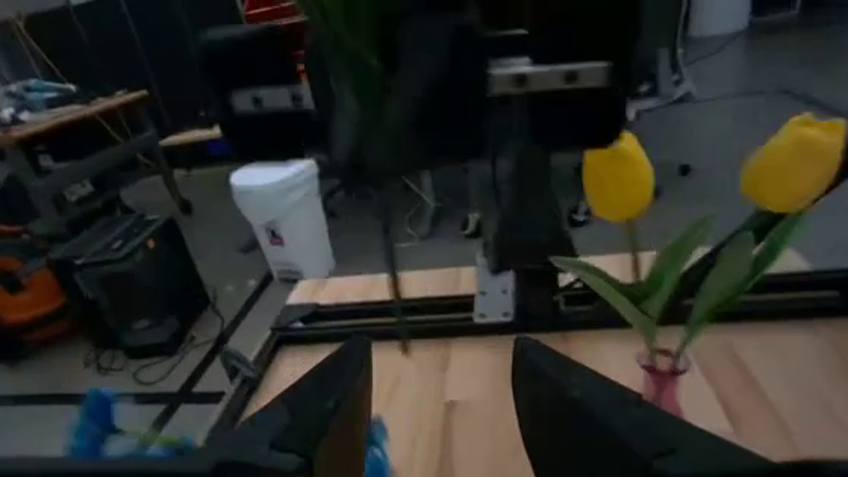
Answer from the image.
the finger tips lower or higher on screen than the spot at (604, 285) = lower
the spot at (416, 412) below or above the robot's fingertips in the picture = below
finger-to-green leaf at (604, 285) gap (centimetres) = 22.6
